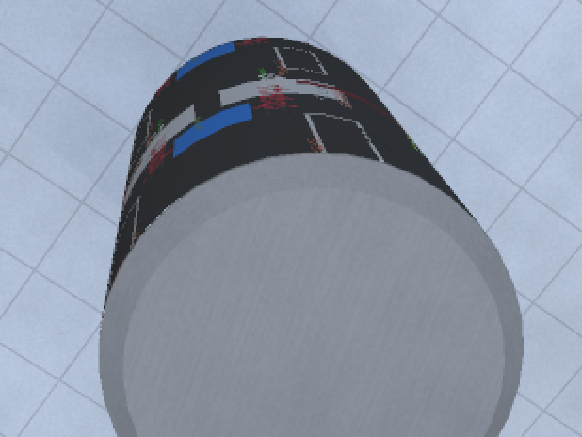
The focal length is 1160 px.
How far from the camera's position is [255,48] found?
0.264 metres

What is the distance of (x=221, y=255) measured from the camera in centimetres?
17.0

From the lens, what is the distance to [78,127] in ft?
0.938

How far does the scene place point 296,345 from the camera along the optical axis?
17.6cm

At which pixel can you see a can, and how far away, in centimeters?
[300, 304], 17.4 centimeters
